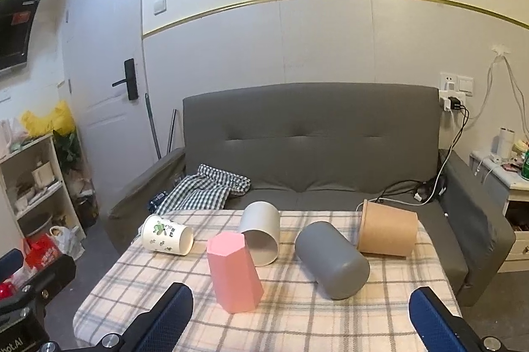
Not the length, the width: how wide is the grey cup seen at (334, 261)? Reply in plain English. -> Something like 6.4 cm.
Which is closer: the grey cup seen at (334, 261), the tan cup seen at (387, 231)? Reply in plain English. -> I'd say the grey cup.
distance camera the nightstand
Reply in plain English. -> Approximately 74.1 cm.
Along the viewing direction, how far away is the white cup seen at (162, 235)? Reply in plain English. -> 40.6 cm, roughly.
